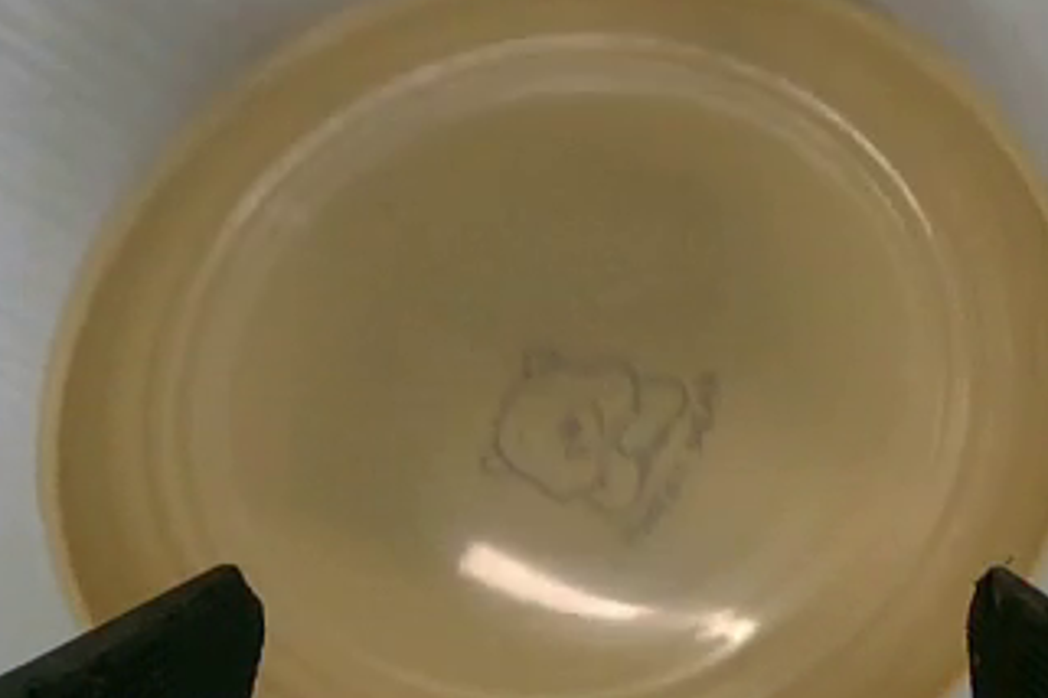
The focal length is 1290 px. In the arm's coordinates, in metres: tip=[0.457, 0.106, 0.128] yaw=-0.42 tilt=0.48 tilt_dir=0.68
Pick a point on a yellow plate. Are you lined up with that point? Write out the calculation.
Yellow plate: at (595, 331)
Where the gripper would land: (496, 285)
Error right in the image ≈ 0.019 m
Error up in the image ≈ -0.010 m
Image right, in the arm's axes = (cos(yaw), sin(yaw)) = (cos(-0.42), sin(-0.42)) = (0.913, -0.408)
Image up, in the arm's axes = (-sin(yaw), cos(yaw)) = (0.408, 0.913)
Move = error right · image right + error up · image up = 0.019 · (0.913, -0.408) + (-0.010) · (0.408, 0.913) = (0.013, -0.017) m
Goal = tip + move = (0.457, 0.106) + (0.013, -0.017) = (0.470, 0.089) m
Distance to move = √(0.013² + (-0.017)²) = 0.021 m
Lined up (within 0.02 m)? 0.021 ≥ 0.02, so no
